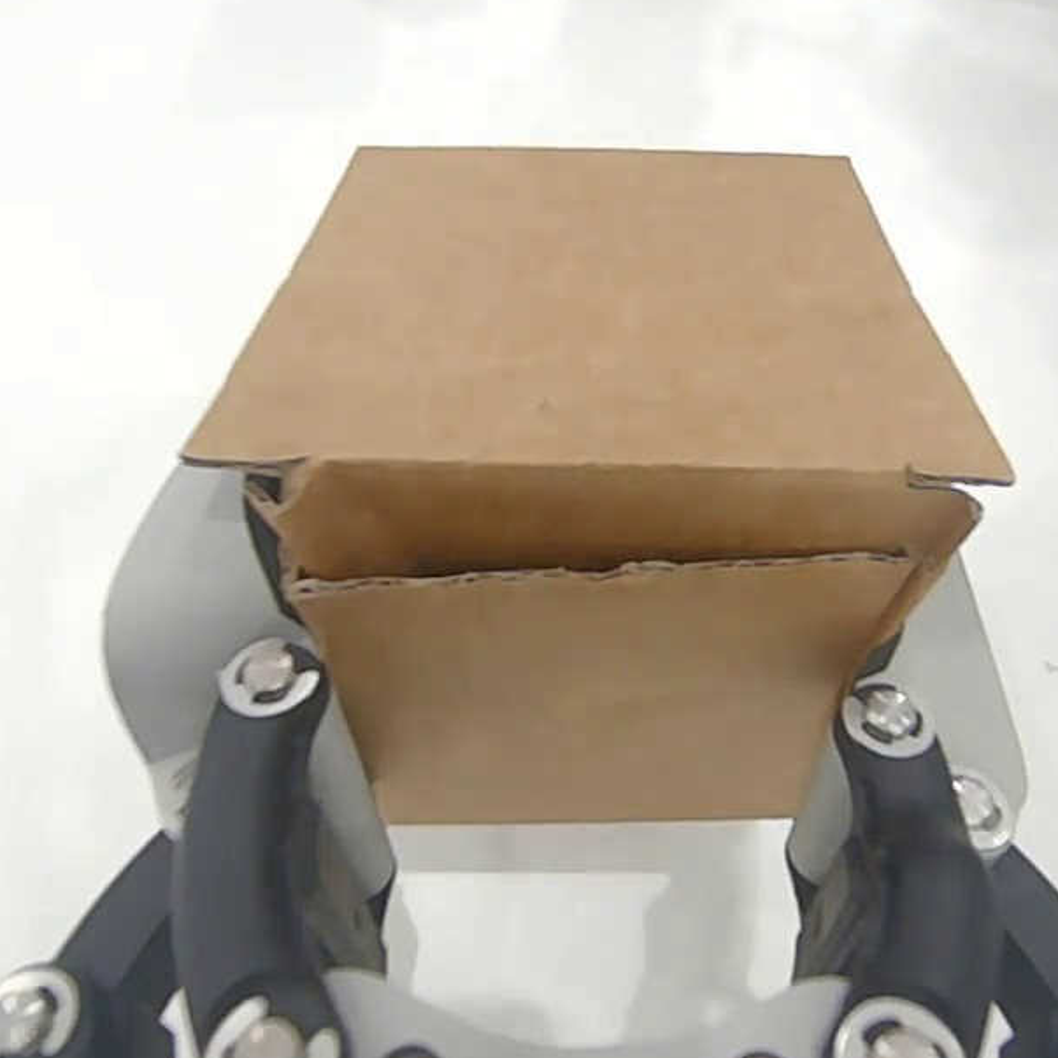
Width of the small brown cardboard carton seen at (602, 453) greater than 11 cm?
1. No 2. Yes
1
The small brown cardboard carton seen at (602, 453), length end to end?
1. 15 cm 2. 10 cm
2
